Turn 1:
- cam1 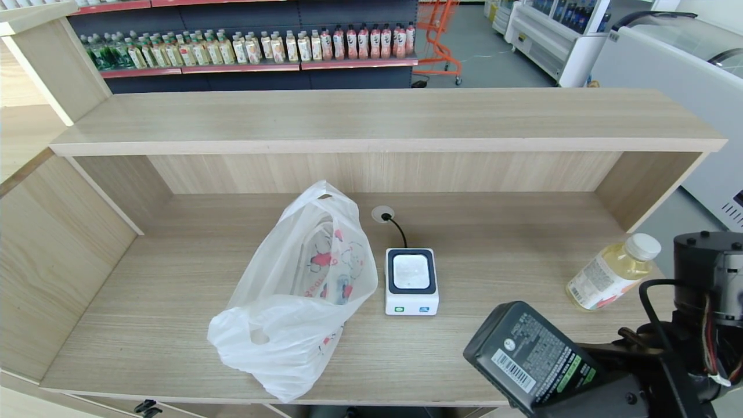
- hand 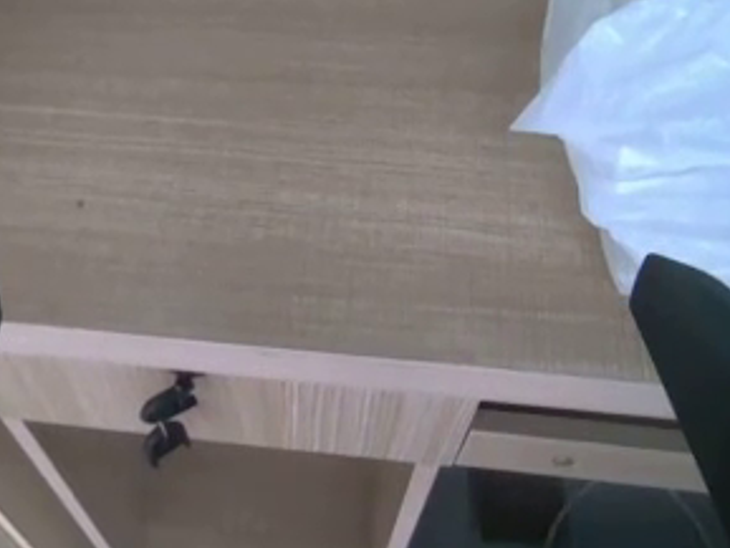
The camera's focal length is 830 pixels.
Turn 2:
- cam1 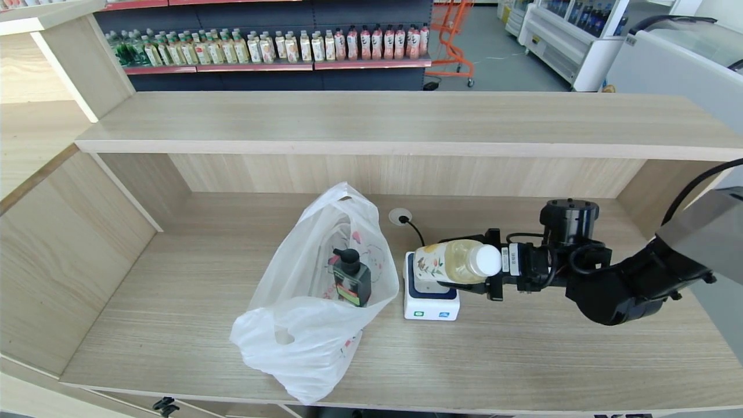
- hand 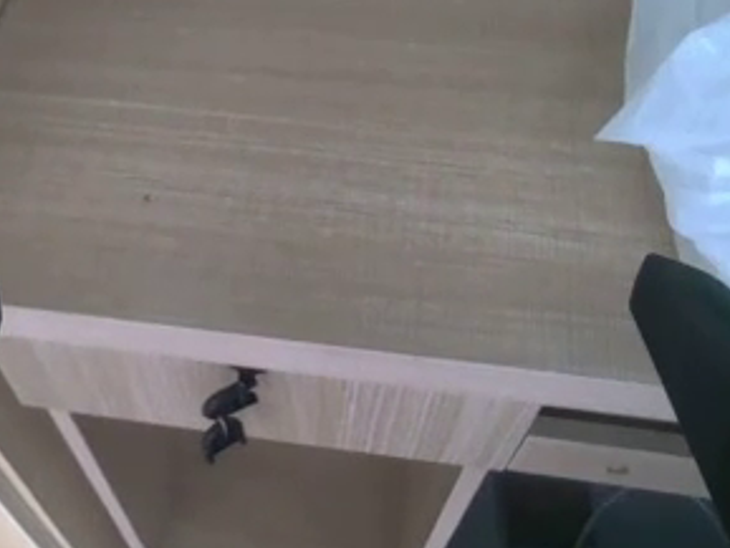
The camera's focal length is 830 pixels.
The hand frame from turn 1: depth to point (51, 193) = 0.363 m
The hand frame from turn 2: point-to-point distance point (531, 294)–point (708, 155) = 0.087 m
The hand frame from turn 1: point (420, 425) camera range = 0.411 m
